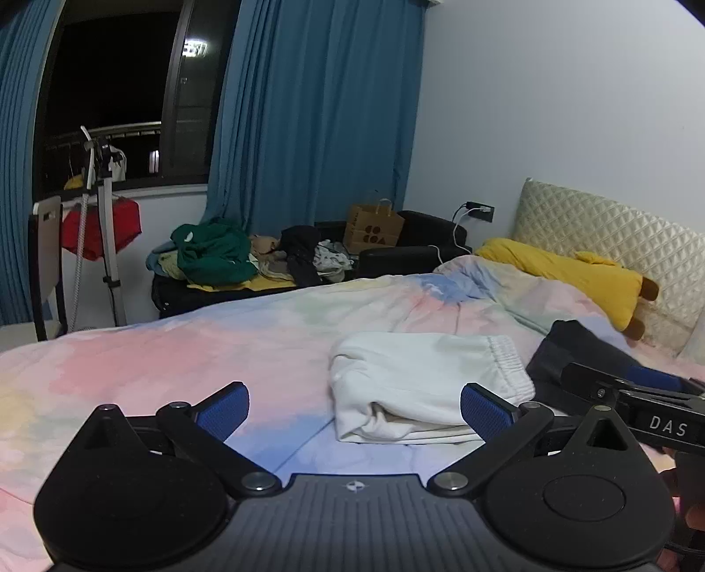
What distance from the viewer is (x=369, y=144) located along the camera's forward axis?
1.955 metres

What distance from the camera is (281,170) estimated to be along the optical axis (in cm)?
178.5

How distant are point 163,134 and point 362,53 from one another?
1.353 meters

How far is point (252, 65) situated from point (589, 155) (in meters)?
1.884

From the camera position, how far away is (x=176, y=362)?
591 mm

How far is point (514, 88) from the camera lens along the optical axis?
4.728 feet

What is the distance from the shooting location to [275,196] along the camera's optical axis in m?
1.834

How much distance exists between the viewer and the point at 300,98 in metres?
1.638

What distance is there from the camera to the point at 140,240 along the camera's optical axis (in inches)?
64.15

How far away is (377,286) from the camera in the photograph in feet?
3.569

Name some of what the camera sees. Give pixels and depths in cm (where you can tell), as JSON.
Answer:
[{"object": "folded white garment", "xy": [423, 379]}, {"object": "pastel bedspread", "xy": [176, 352], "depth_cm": 61.6}, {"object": "dark garment", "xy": [569, 352]}]

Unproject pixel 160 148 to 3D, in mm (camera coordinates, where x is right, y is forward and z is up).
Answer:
(-1163, 1576, 961)

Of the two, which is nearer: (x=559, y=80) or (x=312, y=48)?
(x=559, y=80)

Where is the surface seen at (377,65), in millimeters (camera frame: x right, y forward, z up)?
(166, 1732, 1592)

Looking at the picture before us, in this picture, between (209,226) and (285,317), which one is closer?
(285,317)

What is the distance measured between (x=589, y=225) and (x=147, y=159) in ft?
8.302

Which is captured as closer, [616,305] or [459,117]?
[616,305]

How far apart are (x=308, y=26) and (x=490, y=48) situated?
3.786ft
